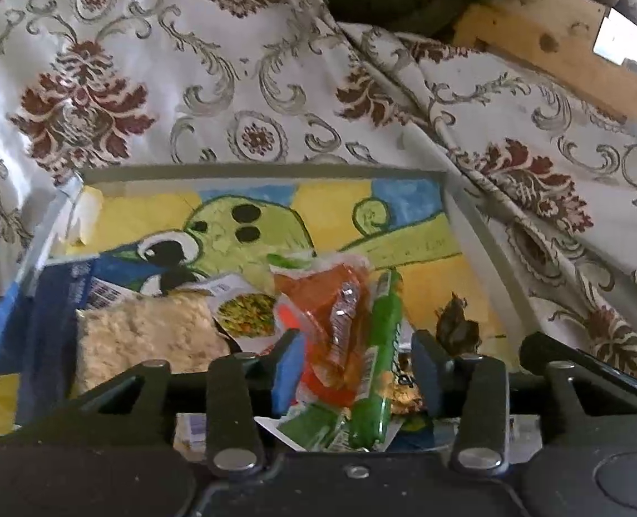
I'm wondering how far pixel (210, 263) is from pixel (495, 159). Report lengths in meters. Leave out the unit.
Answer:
0.300
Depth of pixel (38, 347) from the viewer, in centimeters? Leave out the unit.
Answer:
19.1
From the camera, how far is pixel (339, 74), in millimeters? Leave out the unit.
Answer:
520
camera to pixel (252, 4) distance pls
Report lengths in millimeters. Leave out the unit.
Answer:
492
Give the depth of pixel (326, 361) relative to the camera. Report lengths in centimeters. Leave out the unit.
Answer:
22.3
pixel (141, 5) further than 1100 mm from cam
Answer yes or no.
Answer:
No
